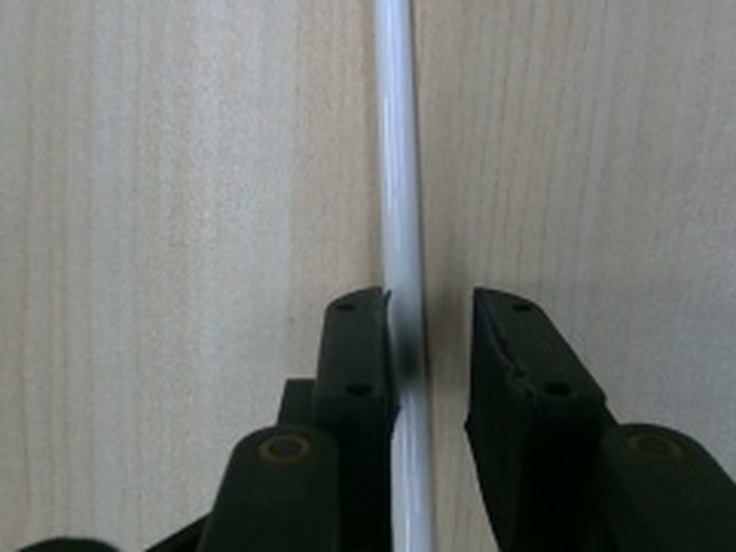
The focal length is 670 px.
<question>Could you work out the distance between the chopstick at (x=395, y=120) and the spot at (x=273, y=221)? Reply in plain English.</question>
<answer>The estimated distance from the spot at (x=273, y=221) to the chopstick at (x=395, y=120) is 2.6 cm.</answer>
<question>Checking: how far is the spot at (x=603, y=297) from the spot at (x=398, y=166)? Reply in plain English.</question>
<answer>The straight-line distance between the spot at (x=603, y=297) and the spot at (x=398, y=166) is 4.1 cm.</answer>
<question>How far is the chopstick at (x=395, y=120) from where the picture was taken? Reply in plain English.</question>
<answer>The z-distance from the camera to the chopstick at (x=395, y=120) is 10.7 cm.</answer>
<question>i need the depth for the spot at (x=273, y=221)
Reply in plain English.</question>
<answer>Looking through the camera, the spot at (x=273, y=221) is about 11.2 cm away.</answer>
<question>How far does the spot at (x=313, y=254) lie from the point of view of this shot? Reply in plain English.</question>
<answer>The estimated depth of the spot at (x=313, y=254) from the camera is 11.2 cm.</answer>
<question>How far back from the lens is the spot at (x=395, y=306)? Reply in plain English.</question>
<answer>The image puts the spot at (x=395, y=306) at a depth of 11.3 cm.</answer>
